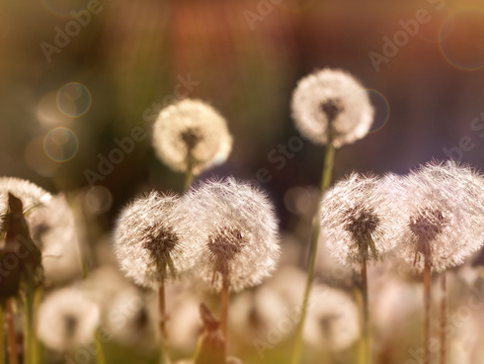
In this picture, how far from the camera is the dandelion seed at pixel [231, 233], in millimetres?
Approx. 248 millimetres
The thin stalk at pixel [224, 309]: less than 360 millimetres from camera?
Yes
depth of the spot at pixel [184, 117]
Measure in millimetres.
Approx. 341 millimetres
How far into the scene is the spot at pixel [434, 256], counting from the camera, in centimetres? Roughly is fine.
Approx. 23 centimetres
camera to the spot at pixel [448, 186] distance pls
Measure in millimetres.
Approx. 243 millimetres
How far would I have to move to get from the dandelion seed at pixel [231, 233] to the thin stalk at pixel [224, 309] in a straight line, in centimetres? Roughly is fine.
Approx. 3 centimetres
